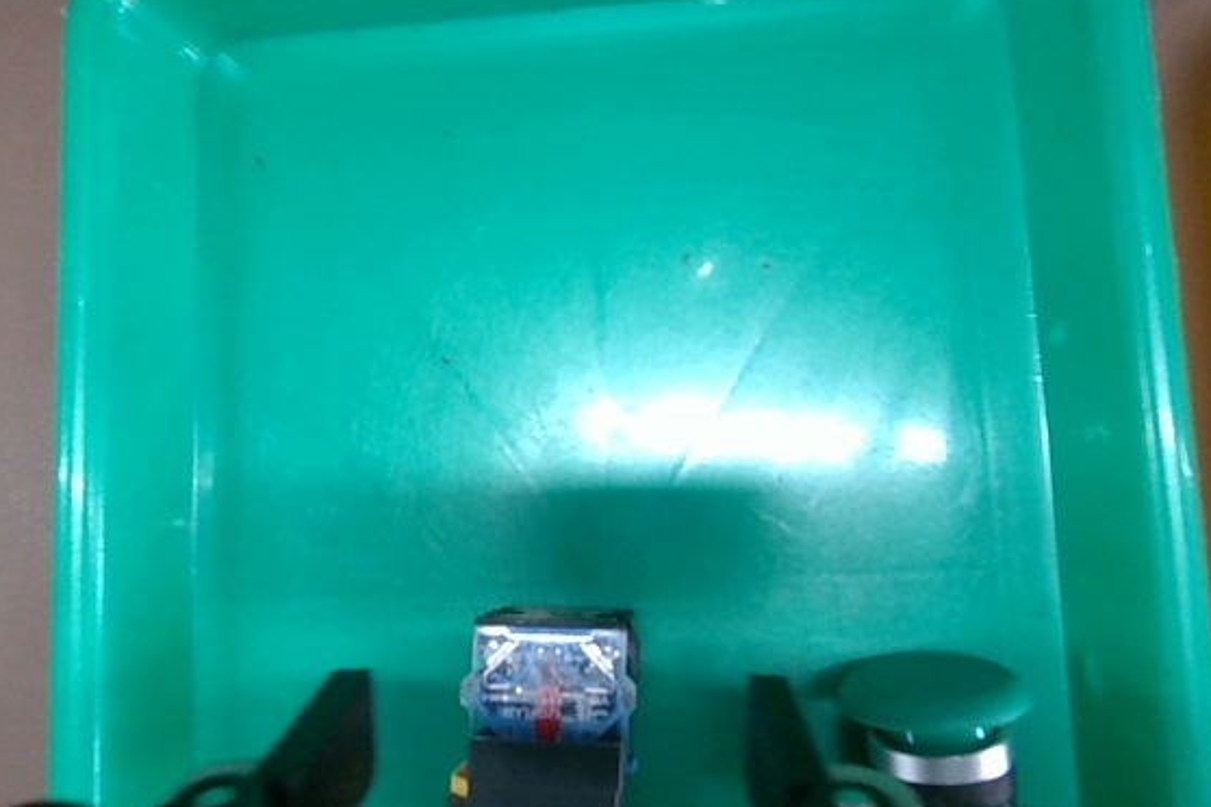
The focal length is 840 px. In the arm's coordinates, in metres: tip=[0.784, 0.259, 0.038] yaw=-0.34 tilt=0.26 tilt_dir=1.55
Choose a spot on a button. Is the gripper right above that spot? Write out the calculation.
Button: at (550, 708)
Going straight down, the gripper lands at: (576, 696)
Error right in the picture ≈ -0.006 m
Error up in the picture ≈ -0.002 m
Picture right, in the arm's axes = (cos(yaw), sin(yaw)) = (cos(-0.34), sin(-0.34)) = (0.943, -0.333)
Picture up, in the arm's axes = (-sin(yaw), cos(yaw)) = (0.333, 0.943)
Move = error right × picture right + error up × picture up = -0.006 × (0.943, -0.333) + (-0.002) × (0.333, 0.943) = (-0.006, 0.000) m
Target = tip + move = (0.784, 0.259) + (-0.006, 0.000) = (0.778, 0.259) m
Length of the move = √((-0.006)² + 0.000²) = 0.006 m
Lined up (within 0.02 m)? 0.006 < 0.02, so yes
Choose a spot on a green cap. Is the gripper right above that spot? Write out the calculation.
Green cap: at (934, 721)
Going straight down, the gripper lands at: (576, 696)
Error right in the picture ≈ 0.075 m
Error up in the picture ≈ -0.005 m
Picture right, in the arm's axes = (cos(yaw), sin(yaw)) = (cos(-0.34), sin(-0.34)) = (0.943, -0.333)
Picture up, in the arm's axes = (-sin(yaw), cos(yaw)) = (0.333, 0.943)
Move = error right × picture right + error up × picture up = 0.075 × (0.943, -0.333) + (-0.005) × (0.333, 0.943) = (0.069, -0.030) m
Target = tip + move = (0.784, 0.259) + (0.069, -0.030) = (0.853, 0.229) m
Length of the move = √(0.069² + (-0.030)²) = 0.075 m
Lined up (within 0.02 m)? 0.075 ≥ 0.02, so no
